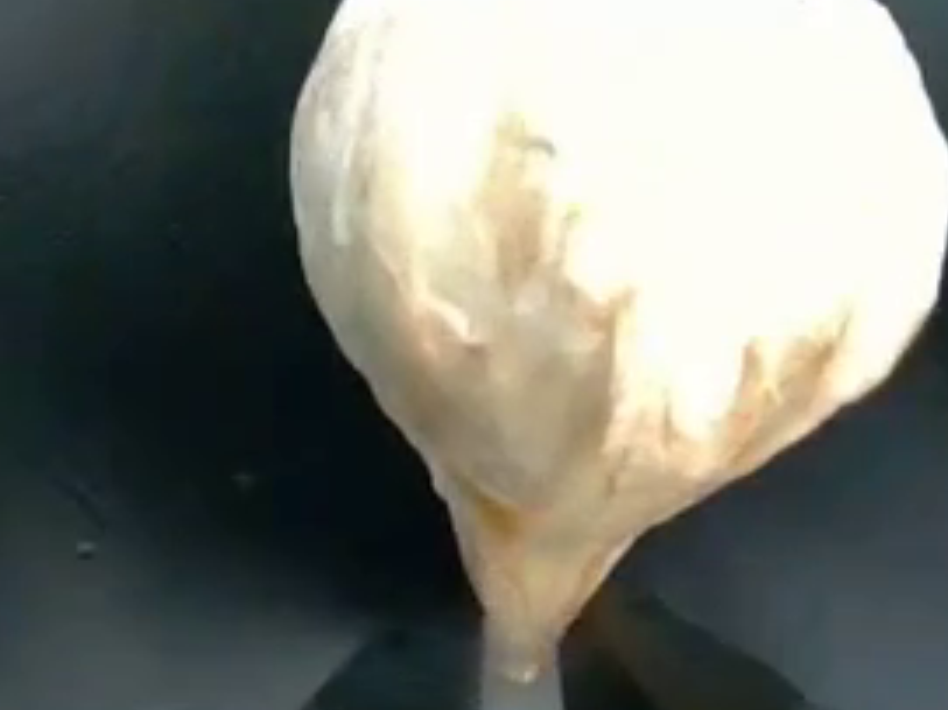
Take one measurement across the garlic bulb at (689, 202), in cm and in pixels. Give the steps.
True size ≈ 4.3 cm
Opposite edges: (354, 365), (921, 90)
Apparent size = √((921 − 354)² + (365 − 90)²) = 630 px
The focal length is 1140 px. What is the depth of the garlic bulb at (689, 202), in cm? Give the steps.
Depth = focal length × true size ÷ apparent size = 1140 × 4.3 ÷ 630 = 7.8 cm
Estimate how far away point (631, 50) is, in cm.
7.3
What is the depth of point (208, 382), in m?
0.101
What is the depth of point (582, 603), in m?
0.090
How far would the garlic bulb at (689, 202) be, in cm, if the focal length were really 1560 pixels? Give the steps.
Depth = focal length × true size ÷ apparent size = 1560 × 4.3 ÷ 630 = 10.6 cm
